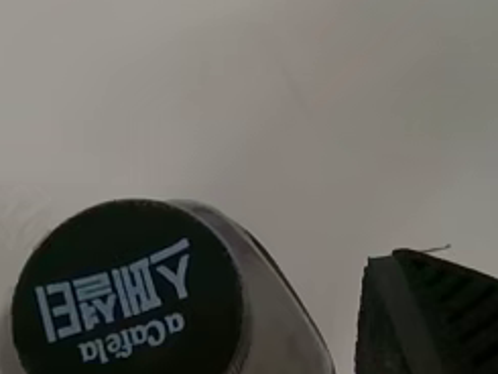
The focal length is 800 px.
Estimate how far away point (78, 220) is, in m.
0.14
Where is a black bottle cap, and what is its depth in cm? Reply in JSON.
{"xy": [129, 299], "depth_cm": 13.0}
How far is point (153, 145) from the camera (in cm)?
32.2
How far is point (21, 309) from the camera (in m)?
0.13
